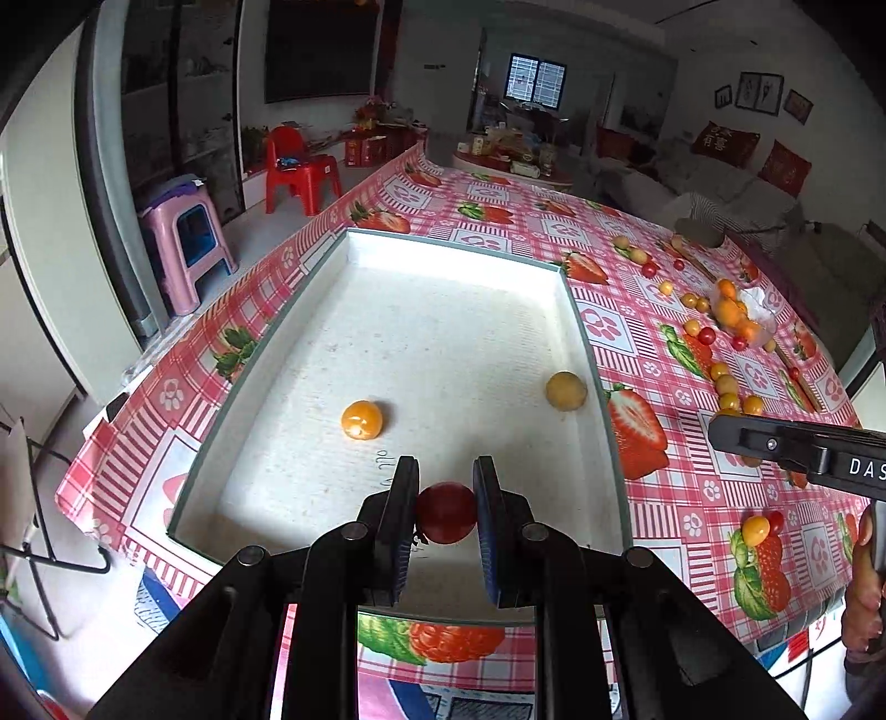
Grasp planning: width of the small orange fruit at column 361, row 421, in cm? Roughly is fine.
2 cm
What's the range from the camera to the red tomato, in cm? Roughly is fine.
11 cm
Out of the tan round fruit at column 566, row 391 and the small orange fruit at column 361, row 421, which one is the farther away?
the tan round fruit
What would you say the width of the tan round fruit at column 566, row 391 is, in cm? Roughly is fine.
3 cm
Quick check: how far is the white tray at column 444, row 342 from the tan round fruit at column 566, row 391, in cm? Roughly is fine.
9 cm
